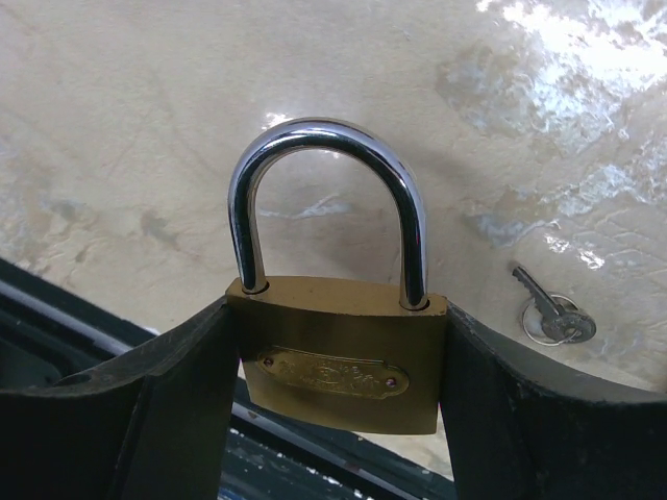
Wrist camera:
**how far apart the spot at pixel [429, 210] and the shackle at pixel [323, 141]**
Approximately 8.0 centimetres.

**Check: the shackle at pixel [323, 141] nearer than 23 centimetres to camera?**
Yes.

**How far does the camera sit from the key at pixel [552, 318]?**
Approximately 16.8 centimetres.

**The spot at pixel [355, 208] vs the spot at pixel [612, 384]: is the first one nearer the camera?**
No.

**which one closer to camera, the spot at pixel [429, 210] or the spot at pixel [420, 54]?**
The spot at pixel [420, 54].

**Tell me which of the spot at pixel [342, 225] and the spot at pixel [18, 368] sits nearer to the lens.**
The spot at pixel [342, 225].

